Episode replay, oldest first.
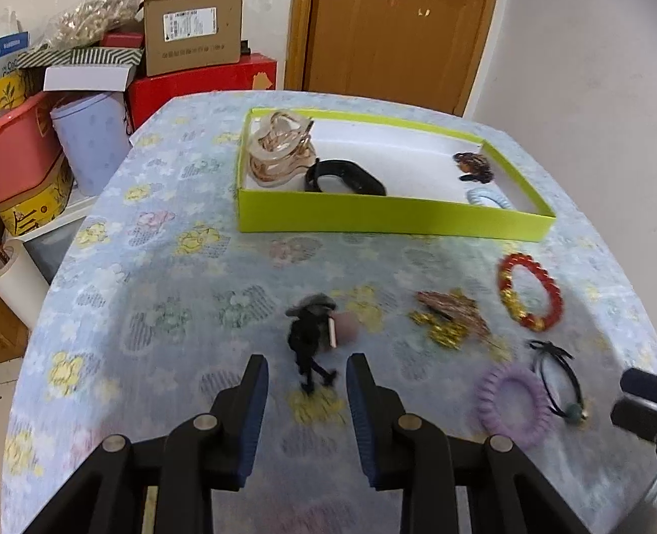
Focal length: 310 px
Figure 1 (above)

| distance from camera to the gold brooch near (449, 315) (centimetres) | 17.3 |
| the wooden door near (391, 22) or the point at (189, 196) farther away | wooden door near (391, 22) |
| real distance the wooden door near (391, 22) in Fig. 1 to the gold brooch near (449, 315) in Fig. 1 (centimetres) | 111.7 |
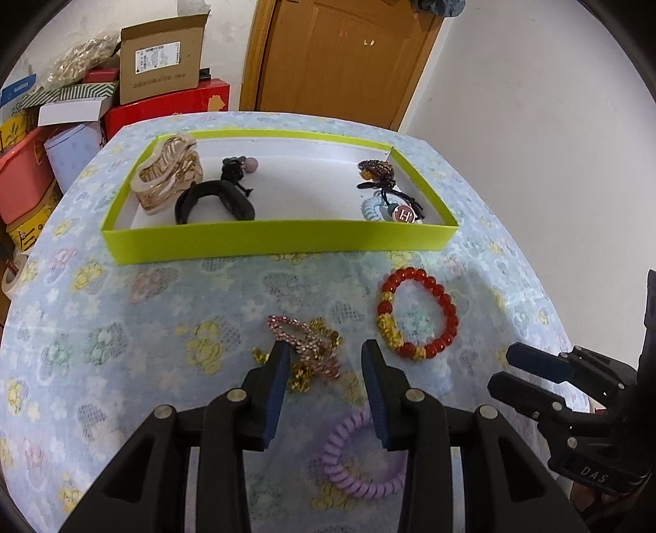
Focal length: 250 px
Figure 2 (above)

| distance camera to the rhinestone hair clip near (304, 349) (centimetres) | 12.9 |
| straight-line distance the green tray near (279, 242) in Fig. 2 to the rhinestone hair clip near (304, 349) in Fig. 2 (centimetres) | 7.1 |
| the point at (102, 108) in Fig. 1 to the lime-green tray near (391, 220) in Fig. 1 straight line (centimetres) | 67.7 |
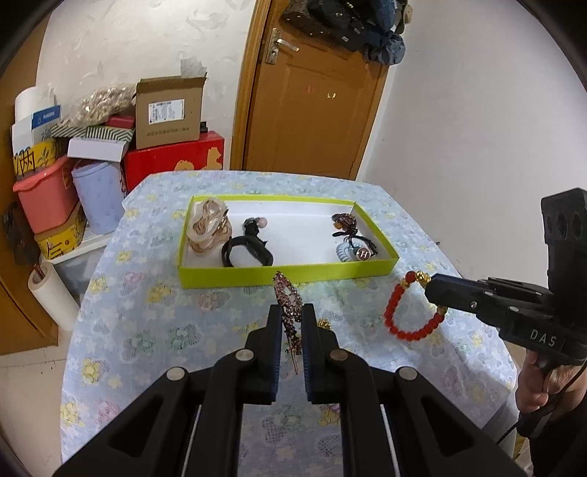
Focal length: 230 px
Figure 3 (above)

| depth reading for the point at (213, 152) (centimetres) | 78.0 |
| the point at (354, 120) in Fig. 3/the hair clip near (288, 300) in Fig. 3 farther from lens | point at (354, 120) in Fig. 3 |
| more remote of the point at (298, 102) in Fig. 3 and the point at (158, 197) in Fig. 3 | point at (298, 102) in Fig. 3 |
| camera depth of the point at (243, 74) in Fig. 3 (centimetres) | 72.6 |
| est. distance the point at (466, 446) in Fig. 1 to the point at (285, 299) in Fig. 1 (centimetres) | 12.1 |
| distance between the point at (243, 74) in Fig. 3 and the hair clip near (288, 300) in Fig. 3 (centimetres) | 100.2 |
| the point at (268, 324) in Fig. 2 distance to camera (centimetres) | 14.0 |
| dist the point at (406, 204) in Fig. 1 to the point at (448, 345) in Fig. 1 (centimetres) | 9.4 |
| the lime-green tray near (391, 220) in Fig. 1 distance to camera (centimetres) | 20.8 |
